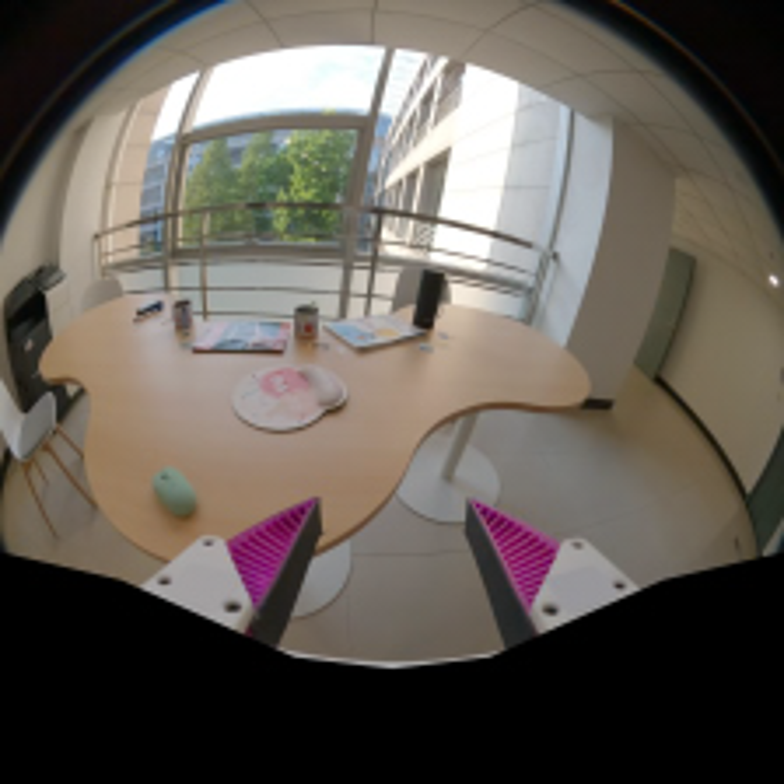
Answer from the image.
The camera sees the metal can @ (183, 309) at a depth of 782 millimetres.
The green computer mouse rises 32 millimetres from the table.
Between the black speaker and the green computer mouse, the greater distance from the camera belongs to the black speaker.
